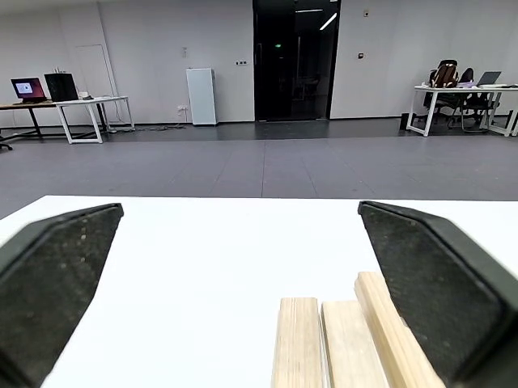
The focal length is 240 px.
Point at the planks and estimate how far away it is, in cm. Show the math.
Location: (349, 343)
Edge pixels: (326, 349), (373, 342)
Apparent size = √((373 - 326)² + (349 - 342)²) = 48 px
Actual size ≈ 4.4 cm
Depth = focal length × actual size / apparent size = 240 × 4.4 / 48 = 22.0 cm
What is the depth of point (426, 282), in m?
0.064
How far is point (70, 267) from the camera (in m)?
0.070
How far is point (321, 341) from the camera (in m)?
0.233
